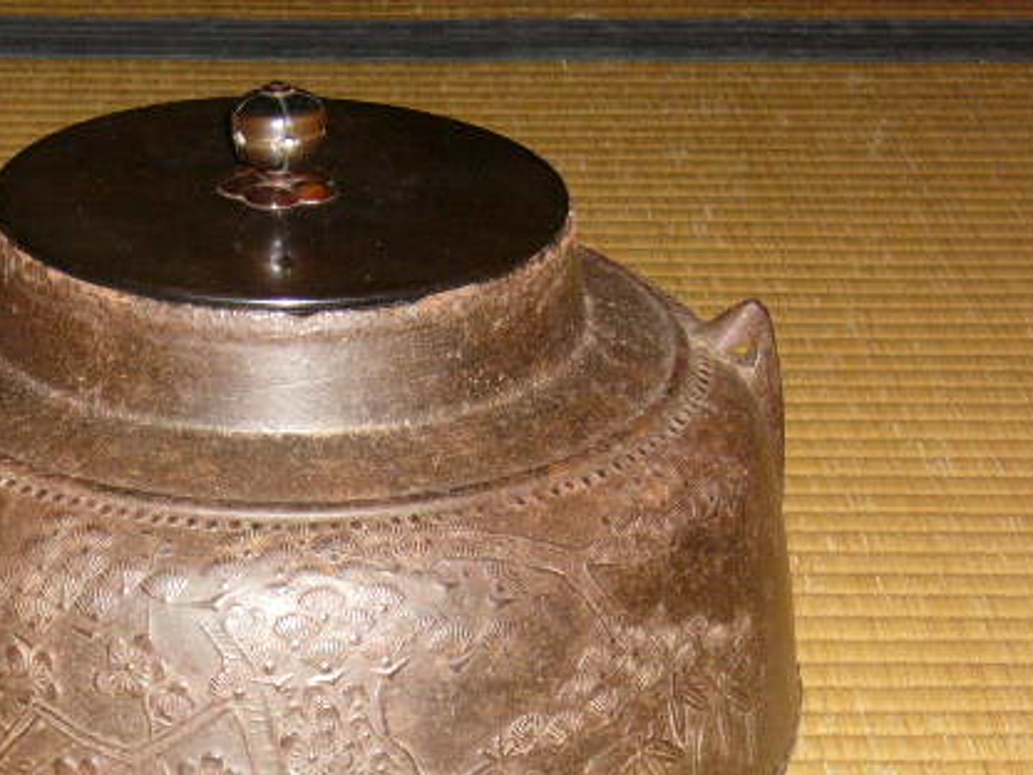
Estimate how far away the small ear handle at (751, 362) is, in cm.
78.4
